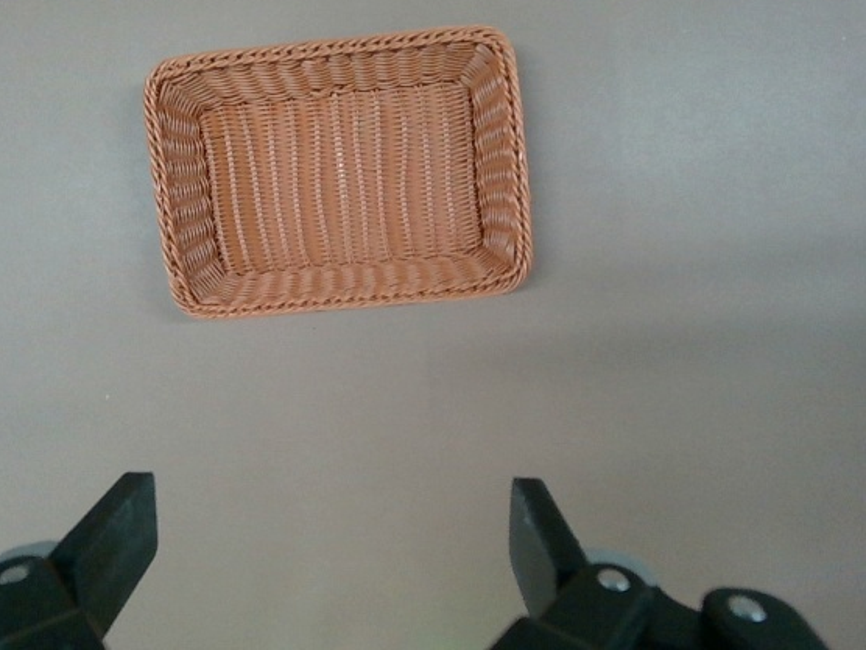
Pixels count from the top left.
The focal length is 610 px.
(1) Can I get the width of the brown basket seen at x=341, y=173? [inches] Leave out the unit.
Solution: 9.6
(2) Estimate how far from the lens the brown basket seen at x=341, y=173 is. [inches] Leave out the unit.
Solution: 24.2
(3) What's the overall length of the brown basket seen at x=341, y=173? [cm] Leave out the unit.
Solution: 34.3
